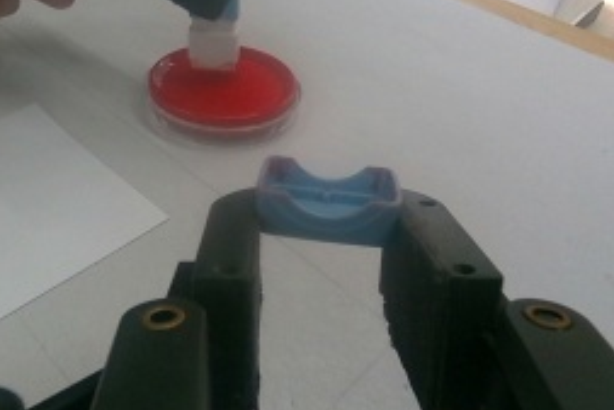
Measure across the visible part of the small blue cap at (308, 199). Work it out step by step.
True size ≈ 2.2 cm
Endpoints: (259, 194), (396, 209)
Size in the image = √((396 − 259)² + (209 − 194)²) = 138 px
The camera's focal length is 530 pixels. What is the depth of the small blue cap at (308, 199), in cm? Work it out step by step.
Depth = focal length × true size ÷ size in the image = 530 × 2.2 ÷ 138 = 8.4 cm
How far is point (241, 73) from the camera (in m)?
0.278
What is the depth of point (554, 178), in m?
0.259
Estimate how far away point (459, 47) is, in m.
0.355
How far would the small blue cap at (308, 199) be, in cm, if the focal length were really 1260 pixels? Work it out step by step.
Depth = focal length × true size ÷ size in the image = 1260 × 2.2 ÷ 138 = 20.1 cm
